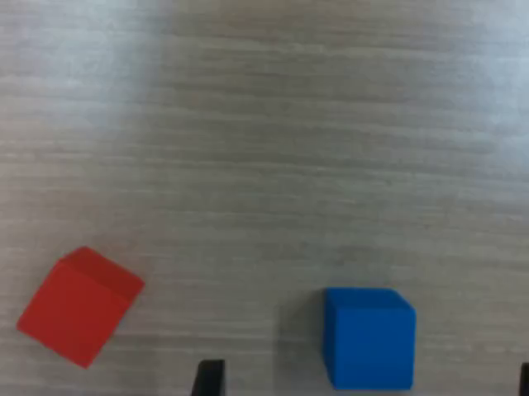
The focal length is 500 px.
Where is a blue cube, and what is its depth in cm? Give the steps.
Pixel: (369, 322)
Endpoints: (323, 337), (414, 340)
Size in pixels = √((414 − 323)² + (340 − 337)²) = 91 px
Actual size ≈ 3.1 cm
Distance = focal length × actual size ÷ size in pixels = 500 × 3.1 ÷ 91 = 17.0 cm
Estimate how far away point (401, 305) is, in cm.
16.3
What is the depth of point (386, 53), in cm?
17.8
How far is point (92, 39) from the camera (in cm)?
17.4
